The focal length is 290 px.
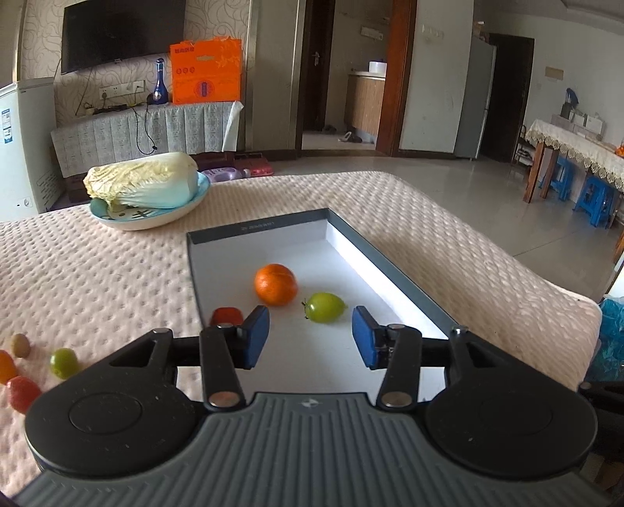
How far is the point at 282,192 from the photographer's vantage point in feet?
1.62

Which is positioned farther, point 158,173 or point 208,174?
point 208,174

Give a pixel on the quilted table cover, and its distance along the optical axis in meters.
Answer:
[98, 273], 0.276 meters

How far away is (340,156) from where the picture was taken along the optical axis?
2529 millimetres

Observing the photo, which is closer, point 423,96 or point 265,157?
point 265,157

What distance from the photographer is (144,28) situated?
4.108 feet

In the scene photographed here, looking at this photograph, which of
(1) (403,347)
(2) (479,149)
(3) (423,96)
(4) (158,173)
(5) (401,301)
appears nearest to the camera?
(1) (403,347)

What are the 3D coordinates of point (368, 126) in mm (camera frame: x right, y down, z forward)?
(634, -1320, 3019)

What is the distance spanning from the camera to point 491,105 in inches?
116.62

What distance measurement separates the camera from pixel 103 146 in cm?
130.8

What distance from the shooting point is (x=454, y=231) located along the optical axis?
42.1 centimetres

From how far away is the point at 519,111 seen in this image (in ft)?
9.98

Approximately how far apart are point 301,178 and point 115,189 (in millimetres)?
345

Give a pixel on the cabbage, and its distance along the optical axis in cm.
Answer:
(144, 187), 36.4 cm

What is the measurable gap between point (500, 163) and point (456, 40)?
6.270ft

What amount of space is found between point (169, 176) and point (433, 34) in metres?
2.80

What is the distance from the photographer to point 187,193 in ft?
1.29

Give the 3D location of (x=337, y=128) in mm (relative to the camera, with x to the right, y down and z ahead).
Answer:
(330, -1463, 3475)

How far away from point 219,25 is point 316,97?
6.009ft
